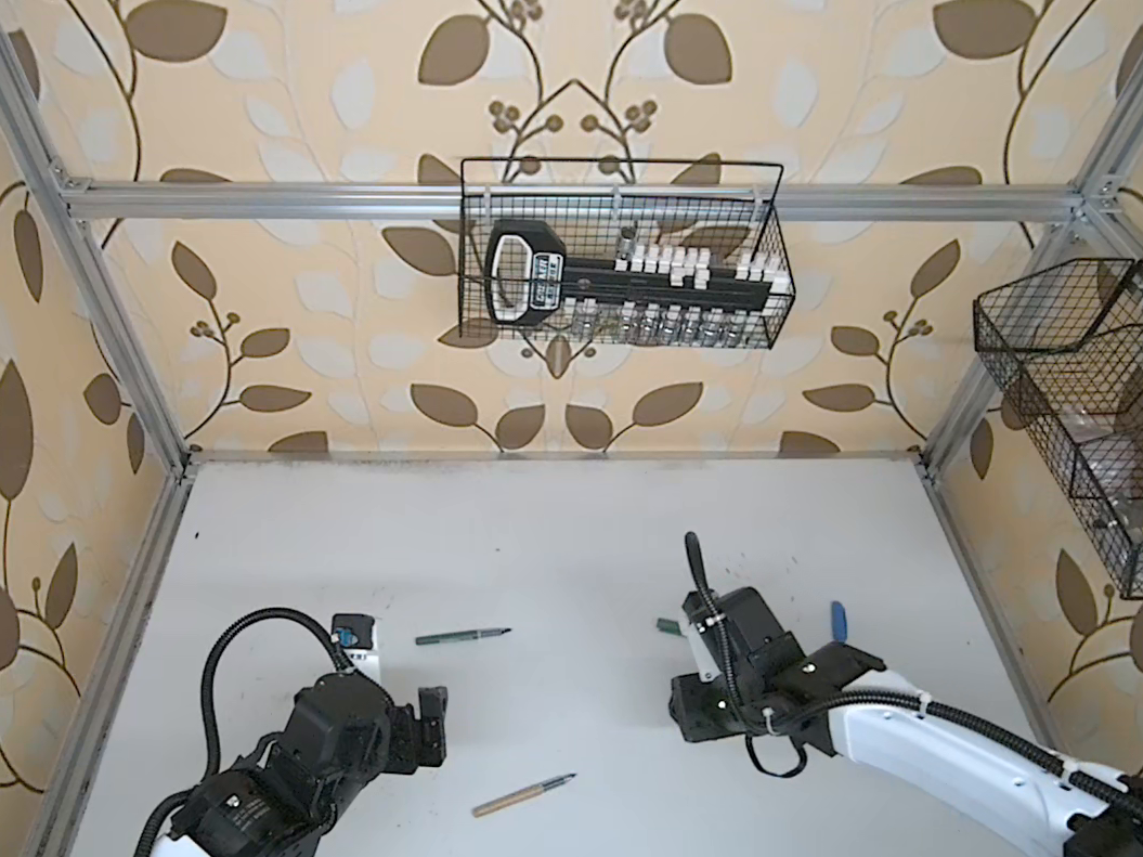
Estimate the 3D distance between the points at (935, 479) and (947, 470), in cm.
2.2
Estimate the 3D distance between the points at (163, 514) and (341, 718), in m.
0.787
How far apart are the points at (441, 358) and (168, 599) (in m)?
0.497
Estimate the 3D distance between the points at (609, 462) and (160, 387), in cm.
67.9
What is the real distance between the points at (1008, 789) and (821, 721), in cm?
13.7
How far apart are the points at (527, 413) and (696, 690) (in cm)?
56.0
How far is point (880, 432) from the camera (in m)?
1.220
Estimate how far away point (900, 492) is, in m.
1.198
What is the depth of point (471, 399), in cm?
118.7
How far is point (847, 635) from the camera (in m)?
1.018
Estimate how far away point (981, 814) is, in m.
0.506
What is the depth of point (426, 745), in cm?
71.8
